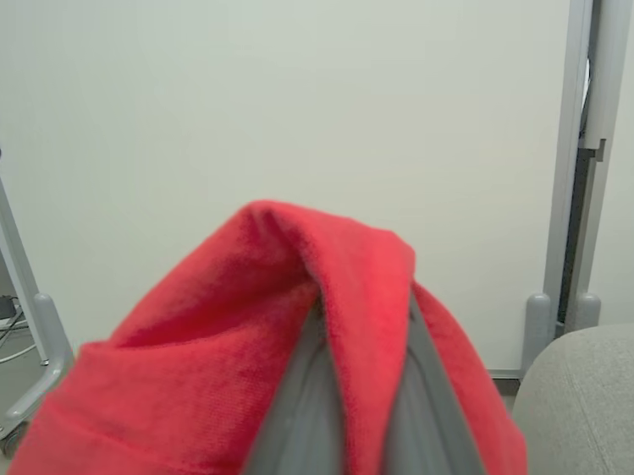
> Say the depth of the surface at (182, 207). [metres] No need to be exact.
0.76 metres
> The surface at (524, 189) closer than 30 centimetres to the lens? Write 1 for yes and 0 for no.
0
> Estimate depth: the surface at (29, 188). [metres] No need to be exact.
0.81 metres
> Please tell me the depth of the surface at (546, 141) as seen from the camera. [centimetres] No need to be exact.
59 centimetres
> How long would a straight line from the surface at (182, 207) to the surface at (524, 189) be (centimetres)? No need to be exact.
58 centimetres
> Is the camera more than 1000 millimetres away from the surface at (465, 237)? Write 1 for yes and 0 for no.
0
